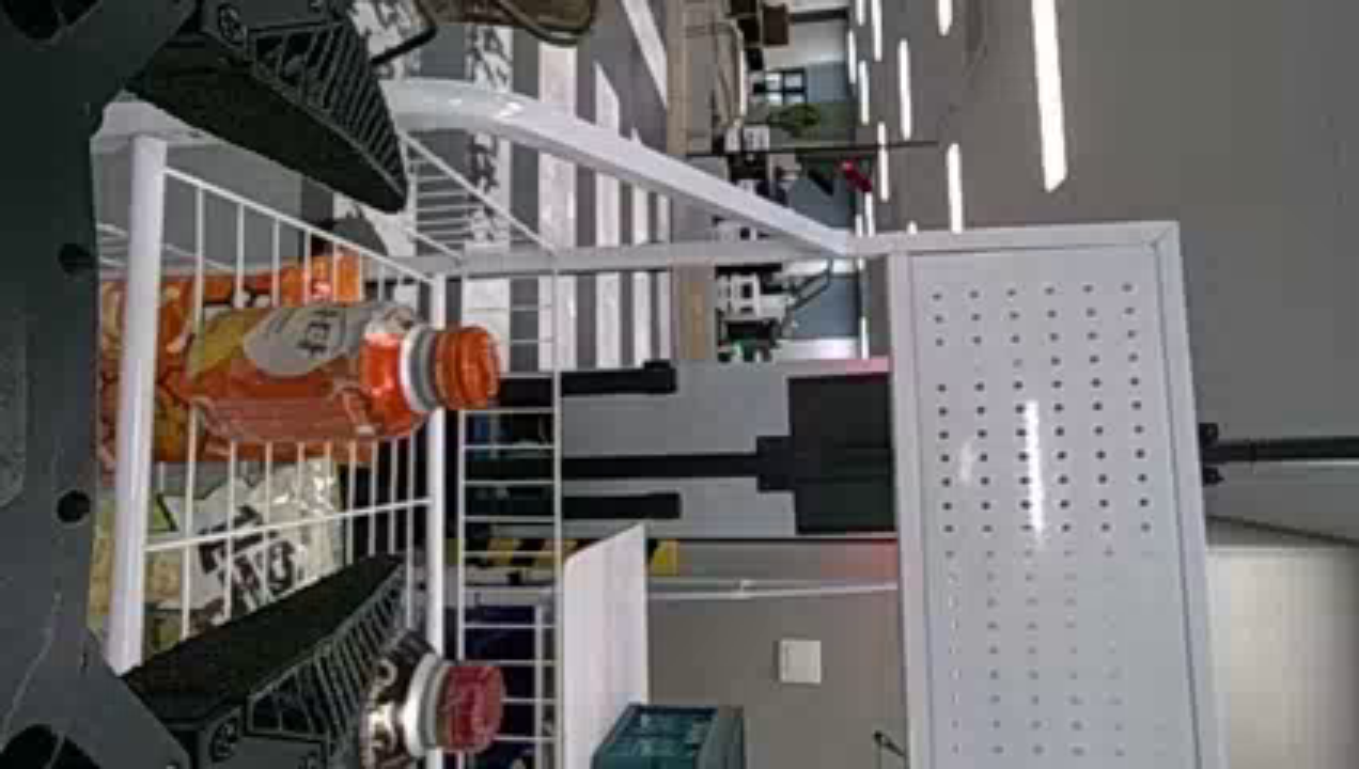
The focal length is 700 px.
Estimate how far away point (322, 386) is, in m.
0.296
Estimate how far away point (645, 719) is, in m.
1.425
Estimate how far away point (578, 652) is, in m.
1.207
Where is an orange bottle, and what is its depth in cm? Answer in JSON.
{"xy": [318, 373], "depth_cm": 29.5}
